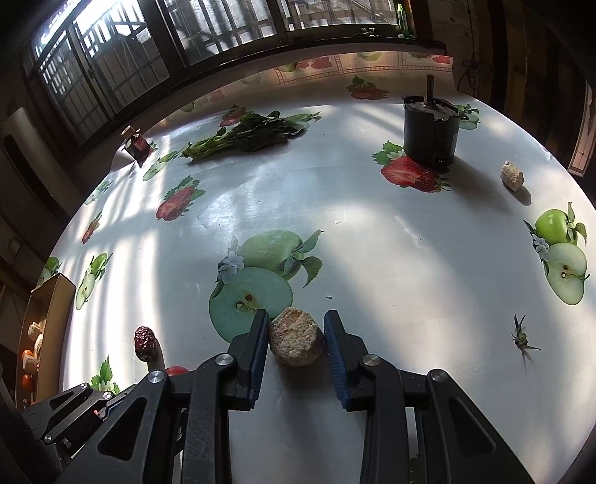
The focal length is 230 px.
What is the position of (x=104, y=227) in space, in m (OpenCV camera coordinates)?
(-0.326, -0.051, 0.291)

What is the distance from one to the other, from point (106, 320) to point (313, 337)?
0.214 meters

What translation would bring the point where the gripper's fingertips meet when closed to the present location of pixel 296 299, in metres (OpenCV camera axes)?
(0.000, -0.010, 0.012)

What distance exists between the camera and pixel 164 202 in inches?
10.23

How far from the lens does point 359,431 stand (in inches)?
3.45

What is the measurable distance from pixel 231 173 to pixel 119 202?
0.263 metres

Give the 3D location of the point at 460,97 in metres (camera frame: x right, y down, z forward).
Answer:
(0.301, -0.290, 0.253)

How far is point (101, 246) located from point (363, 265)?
1.170 feet

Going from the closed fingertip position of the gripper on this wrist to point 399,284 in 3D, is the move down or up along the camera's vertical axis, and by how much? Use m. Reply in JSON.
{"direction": "up", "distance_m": 0.020}

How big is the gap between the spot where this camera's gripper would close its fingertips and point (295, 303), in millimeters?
13

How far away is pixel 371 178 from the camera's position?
0.189m

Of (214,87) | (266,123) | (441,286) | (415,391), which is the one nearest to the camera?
(415,391)

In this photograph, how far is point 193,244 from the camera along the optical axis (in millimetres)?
195

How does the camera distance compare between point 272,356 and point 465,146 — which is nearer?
point 272,356

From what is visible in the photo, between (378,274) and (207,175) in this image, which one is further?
(207,175)

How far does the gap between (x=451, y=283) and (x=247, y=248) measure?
0.149 m

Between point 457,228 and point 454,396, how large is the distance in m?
0.131

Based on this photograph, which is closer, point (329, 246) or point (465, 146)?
point (329, 246)

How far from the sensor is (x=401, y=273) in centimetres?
13.3

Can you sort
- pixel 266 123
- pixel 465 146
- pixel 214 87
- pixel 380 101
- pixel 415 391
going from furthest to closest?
pixel 214 87
pixel 380 101
pixel 266 123
pixel 465 146
pixel 415 391

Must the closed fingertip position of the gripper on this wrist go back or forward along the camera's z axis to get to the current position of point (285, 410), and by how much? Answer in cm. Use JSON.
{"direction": "back", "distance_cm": 2.6}

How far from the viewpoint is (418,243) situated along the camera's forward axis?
5.56 inches

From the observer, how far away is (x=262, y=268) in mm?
160

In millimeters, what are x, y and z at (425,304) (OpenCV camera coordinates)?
(77, 28, 117)

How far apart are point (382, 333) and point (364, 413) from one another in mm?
45

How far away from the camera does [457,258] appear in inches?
4.99

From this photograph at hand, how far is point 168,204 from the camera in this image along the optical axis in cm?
25.3
